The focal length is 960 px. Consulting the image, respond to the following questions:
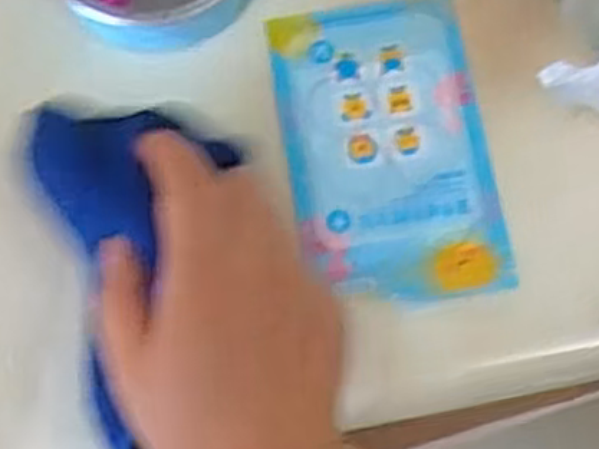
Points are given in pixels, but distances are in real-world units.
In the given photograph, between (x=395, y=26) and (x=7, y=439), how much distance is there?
24.9 cm

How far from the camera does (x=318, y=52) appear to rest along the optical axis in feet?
1.459

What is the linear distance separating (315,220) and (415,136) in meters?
0.060

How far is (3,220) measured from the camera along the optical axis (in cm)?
43.0

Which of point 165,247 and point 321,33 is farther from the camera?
point 321,33

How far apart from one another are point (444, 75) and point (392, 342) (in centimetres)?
12.5

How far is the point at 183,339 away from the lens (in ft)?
1.089

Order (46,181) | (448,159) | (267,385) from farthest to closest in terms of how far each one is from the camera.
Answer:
(448,159) → (46,181) → (267,385)

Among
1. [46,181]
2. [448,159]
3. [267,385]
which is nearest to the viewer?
[267,385]

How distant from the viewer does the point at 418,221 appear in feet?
1.368

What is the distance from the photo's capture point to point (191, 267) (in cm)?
33.9

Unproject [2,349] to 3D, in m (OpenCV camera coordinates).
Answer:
(-0.125, 0.053, 0.415)

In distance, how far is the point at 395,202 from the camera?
1.379ft

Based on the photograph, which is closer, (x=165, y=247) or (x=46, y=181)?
(x=165, y=247)

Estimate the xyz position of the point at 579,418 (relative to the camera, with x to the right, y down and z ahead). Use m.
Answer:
(0.240, 0.166, 0.802)

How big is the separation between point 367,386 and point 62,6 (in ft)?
0.733

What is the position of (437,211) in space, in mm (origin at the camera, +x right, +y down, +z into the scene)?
(60, -6, 417)

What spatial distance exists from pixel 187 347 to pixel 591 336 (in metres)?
0.176

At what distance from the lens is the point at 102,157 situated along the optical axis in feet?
1.215

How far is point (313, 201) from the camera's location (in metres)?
0.421

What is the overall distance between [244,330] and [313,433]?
0.141 ft

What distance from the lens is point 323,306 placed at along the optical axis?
1.175ft

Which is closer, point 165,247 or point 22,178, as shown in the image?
point 165,247
